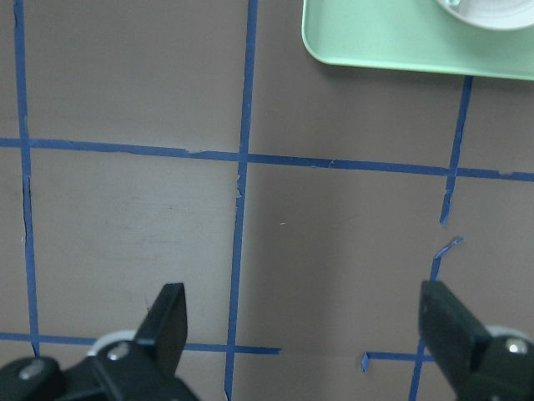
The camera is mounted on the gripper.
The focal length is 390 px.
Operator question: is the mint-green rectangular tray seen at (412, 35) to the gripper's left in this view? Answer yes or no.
no
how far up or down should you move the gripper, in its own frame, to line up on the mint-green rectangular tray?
Jog 6.1 in up.
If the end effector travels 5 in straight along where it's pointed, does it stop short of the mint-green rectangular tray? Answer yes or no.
yes
